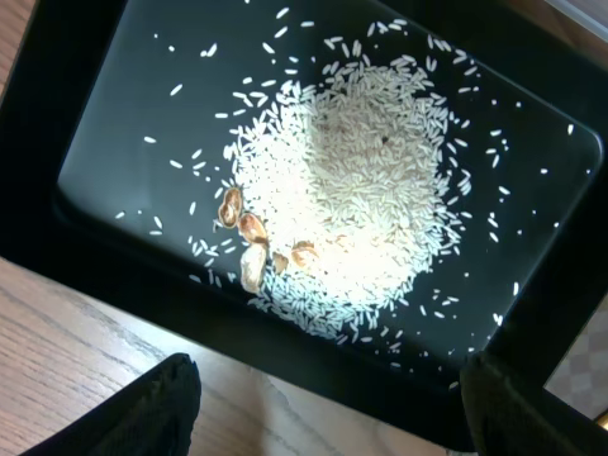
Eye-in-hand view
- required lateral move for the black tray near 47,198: left
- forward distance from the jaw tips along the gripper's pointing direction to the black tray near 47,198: 118 millimetres
